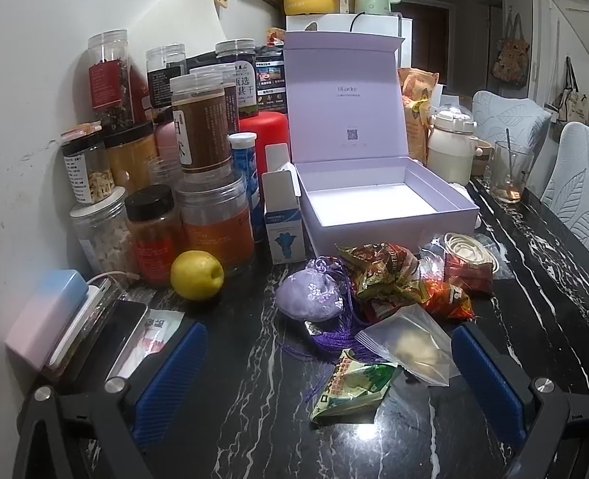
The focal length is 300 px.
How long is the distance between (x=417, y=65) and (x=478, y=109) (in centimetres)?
312.0

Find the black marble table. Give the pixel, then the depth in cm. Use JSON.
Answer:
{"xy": [425, 465], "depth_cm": 15.0}

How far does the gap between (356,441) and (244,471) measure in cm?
8.5

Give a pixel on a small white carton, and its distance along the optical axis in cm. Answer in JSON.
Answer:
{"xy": [282, 218], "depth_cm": 33.0}

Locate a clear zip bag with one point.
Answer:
[408,346]

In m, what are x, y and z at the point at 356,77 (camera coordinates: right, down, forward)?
(0.109, -0.301, 0.484)

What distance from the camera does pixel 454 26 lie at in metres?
2.656

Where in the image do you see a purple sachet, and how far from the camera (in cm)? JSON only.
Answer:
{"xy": [309, 296], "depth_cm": 26.7}

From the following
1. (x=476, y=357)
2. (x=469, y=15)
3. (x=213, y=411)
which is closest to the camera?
(x=476, y=357)

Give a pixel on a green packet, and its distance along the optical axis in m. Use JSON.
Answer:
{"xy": [355, 385], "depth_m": 0.202}

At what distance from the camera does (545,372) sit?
0.183 metres

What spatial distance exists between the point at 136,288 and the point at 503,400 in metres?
0.366

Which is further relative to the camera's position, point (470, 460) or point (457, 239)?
point (457, 239)

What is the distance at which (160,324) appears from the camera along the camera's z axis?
0.930 feet

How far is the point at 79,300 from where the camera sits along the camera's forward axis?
25.4 centimetres

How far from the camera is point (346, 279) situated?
0.937 ft

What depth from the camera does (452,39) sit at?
9.075ft

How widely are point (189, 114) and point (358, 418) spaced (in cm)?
31.2

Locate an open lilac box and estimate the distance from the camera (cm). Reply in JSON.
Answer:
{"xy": [389, 204], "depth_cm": 47.2}

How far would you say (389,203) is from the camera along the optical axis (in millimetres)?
476

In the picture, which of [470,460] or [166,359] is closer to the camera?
[166,359]

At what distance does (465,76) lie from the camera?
2763 mm

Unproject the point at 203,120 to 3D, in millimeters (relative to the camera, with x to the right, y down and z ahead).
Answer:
(-94, -119, 273)
